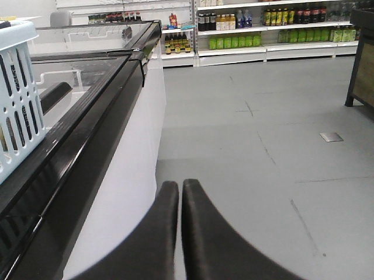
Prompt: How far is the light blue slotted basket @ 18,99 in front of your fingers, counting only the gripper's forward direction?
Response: 8.8 inches

